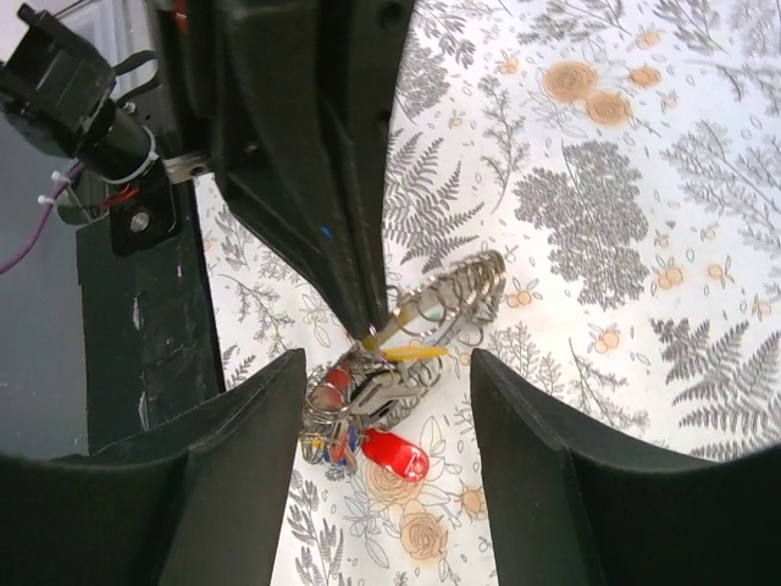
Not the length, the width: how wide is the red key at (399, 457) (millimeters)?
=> 20
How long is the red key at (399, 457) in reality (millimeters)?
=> 46
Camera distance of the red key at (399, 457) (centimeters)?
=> 30
